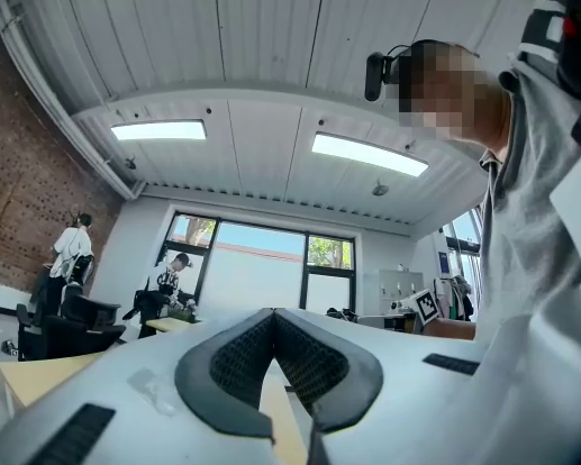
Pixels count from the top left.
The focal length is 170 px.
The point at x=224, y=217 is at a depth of 2.99 m.
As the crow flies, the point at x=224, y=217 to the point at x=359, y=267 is 2.62 m.
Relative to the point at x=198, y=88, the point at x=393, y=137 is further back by 0.50 m.
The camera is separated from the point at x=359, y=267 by 2.97 m.
